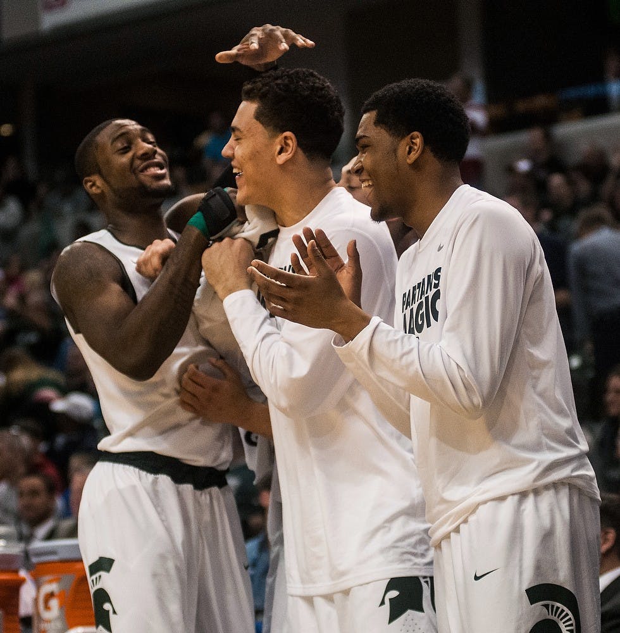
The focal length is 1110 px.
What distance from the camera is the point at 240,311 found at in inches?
130

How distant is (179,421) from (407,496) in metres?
0.91

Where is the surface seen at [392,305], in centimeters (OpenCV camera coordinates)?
(26, -3, 348)

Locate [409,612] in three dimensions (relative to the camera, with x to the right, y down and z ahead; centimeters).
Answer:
(28, 83, 309)

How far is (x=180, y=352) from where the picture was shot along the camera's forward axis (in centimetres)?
378

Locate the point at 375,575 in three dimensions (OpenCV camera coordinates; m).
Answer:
(0.18, 0.73, 3.12)

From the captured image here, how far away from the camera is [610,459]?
6832mm

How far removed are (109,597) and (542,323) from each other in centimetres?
170

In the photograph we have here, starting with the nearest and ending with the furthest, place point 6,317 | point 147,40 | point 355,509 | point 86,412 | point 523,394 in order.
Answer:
point 523,394
point 355,509
point 86,412
point 6,317
point 147,40

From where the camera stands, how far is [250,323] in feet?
10.7

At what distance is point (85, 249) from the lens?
3.77 m

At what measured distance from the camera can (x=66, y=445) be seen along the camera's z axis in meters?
10.2

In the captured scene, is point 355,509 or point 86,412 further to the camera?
point 86,412

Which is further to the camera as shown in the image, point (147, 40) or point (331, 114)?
point (147, 40)

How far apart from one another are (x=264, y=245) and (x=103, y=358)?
0.66 m

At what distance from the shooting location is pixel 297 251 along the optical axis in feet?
11.5

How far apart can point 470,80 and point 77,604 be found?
368 inches

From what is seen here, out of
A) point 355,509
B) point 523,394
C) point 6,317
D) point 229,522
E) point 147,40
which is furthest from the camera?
point 147,40

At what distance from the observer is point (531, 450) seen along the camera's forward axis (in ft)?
8.69

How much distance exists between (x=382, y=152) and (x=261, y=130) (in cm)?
70

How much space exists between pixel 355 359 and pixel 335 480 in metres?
0.70

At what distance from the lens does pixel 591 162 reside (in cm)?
1098

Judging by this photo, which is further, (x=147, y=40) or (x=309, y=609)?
(x=147, y=40)
